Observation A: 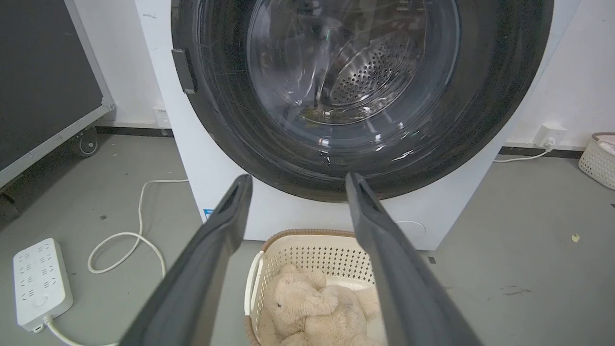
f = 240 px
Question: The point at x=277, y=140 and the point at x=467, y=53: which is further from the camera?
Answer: The point at x=277, y=140

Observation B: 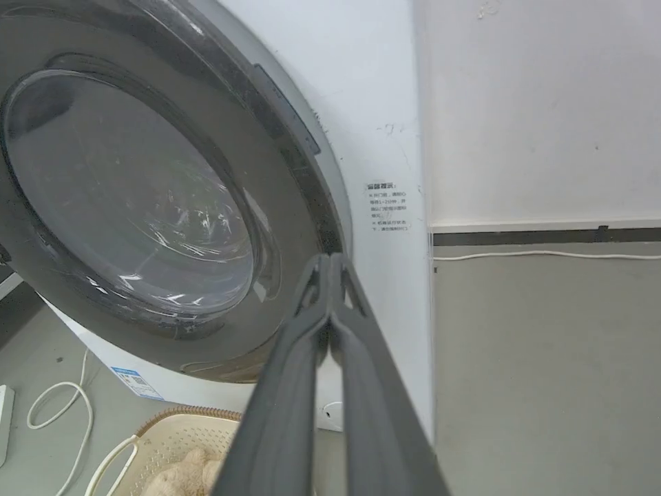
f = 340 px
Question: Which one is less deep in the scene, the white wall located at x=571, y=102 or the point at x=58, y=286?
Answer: The point at x=58, y=286

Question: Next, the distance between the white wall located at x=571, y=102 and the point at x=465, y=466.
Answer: Around 27.0in

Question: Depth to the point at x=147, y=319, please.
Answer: Around 17.5in

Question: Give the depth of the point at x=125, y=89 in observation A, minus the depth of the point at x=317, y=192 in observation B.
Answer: 28.7in

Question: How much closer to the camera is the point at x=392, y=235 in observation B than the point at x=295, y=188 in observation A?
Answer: 5.8in

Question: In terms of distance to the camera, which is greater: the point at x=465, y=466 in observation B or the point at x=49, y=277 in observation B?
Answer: The point at x=465, y=466 in observation B

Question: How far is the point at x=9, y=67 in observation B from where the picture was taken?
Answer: Around 10.2in

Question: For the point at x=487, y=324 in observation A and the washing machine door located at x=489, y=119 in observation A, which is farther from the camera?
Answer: The point at x=487, y=324 in observation A

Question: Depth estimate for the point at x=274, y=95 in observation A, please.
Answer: Around 15.9in

